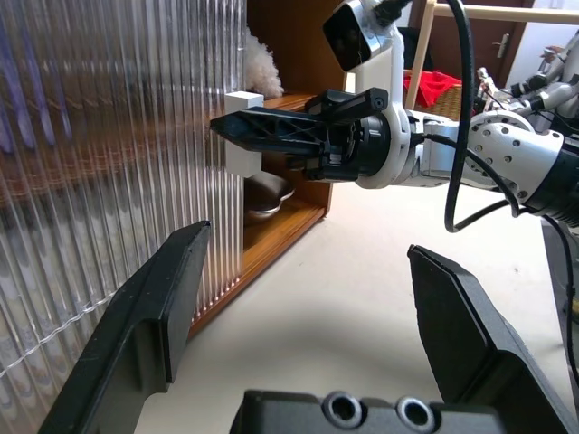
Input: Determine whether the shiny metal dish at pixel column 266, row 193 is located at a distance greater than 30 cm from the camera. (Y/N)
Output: Y
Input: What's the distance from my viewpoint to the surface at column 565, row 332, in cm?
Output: 32.8 cm
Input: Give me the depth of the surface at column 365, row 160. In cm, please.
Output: 23.9 cm
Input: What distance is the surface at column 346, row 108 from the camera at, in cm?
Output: 21.4 cm
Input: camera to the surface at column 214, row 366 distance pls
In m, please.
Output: 0.270 m
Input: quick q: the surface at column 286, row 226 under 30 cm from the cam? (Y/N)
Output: N
